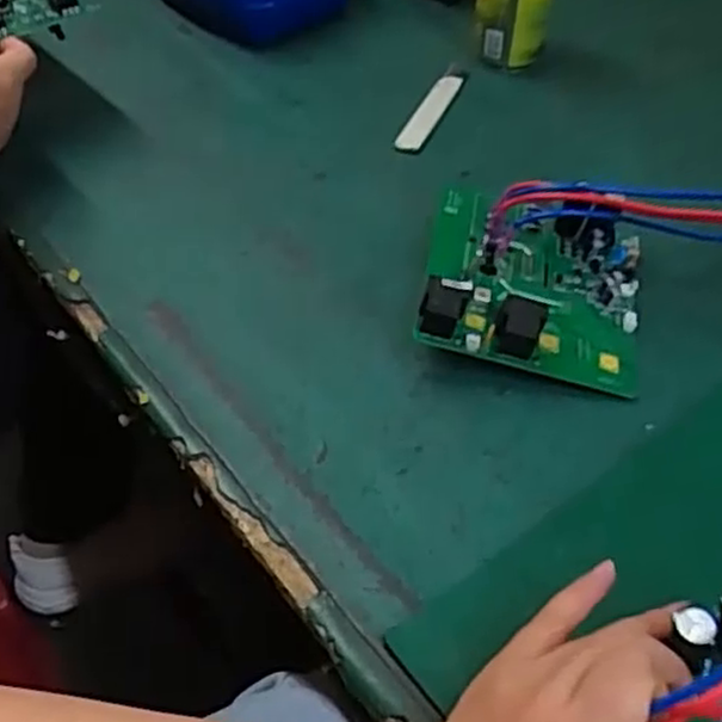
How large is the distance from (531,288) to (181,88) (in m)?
0.406

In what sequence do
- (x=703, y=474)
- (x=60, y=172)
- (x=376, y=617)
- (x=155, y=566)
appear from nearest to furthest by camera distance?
(x=376, y=617) < (x=703, y=474) < (x=60, y=172) < (x=155, y=566)

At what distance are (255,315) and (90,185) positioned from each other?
0.190m

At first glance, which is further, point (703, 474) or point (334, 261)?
point (334, 261)

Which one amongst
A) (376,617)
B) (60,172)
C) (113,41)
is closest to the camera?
(376,617)

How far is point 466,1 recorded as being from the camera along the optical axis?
2.832 ft

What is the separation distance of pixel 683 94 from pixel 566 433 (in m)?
0.344

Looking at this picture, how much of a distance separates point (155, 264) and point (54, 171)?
134 millimetres

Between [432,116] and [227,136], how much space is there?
0.170m

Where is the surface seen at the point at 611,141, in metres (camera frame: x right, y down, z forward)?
(0.192, -0.168, 0.669)

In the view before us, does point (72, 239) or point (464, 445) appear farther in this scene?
point (72, 239)

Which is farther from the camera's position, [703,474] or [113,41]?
[113,41]

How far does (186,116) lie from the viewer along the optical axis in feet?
2.454

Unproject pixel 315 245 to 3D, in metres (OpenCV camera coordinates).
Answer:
(-0.033, -0.083, 0.615)

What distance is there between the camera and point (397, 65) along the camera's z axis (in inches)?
29.50

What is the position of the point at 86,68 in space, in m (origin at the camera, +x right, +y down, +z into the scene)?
(-0.254, -0.270, 0.786)

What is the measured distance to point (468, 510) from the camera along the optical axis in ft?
1.526

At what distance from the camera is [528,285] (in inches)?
22.18

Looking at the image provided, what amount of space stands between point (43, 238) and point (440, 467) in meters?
0.343

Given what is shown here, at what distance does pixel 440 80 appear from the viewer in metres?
0.754

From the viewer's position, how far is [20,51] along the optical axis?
607 millimetres

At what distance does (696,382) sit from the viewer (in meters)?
0.528

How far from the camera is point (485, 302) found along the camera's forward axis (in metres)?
0.534
